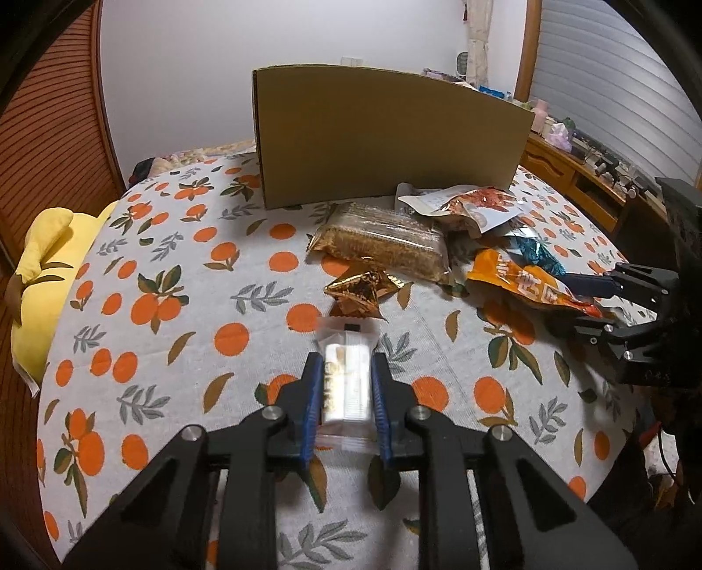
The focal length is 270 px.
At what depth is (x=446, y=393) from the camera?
0.123 metres

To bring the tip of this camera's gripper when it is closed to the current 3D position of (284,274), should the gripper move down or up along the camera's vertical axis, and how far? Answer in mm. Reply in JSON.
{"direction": "up", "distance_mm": 45}

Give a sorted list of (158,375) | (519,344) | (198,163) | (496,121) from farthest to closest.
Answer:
(198,163) → (496,121) → (519,344) → (158,375)

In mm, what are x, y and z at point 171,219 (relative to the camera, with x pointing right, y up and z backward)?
(-170, 69, -211)

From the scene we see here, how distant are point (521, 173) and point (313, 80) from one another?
0.419 m

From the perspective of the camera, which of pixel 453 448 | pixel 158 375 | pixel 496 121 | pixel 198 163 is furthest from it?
pixel 198 163

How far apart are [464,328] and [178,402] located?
0.165 metres

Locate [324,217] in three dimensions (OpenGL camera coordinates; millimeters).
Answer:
(-20, 61, -218)

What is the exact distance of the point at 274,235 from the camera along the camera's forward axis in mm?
198

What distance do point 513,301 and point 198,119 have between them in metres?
2.131

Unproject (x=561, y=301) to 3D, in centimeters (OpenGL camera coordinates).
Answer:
(14.2, -0.7, -13.9)

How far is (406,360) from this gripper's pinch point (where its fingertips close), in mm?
30

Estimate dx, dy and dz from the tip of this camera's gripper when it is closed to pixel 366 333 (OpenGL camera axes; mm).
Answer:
(9, 14, -2)

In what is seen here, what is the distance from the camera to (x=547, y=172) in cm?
102.5

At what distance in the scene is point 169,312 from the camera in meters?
0.143

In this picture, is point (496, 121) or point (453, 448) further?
point (496, 121)

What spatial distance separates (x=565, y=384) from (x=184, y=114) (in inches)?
87.31

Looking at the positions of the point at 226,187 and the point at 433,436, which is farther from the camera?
the point at 226,187

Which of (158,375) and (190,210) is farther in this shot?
(190,210)

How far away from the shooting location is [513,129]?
220mm

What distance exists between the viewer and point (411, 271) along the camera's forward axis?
174 millimetres

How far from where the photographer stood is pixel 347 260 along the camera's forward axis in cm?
18.2

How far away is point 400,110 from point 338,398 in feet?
0.697

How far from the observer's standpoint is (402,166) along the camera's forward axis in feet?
0.756

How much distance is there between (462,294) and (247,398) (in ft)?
0.473

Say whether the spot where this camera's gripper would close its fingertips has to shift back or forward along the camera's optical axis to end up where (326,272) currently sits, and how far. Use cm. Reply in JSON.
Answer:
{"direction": "forward", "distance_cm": 4.4}

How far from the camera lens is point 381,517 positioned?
0.270 ft
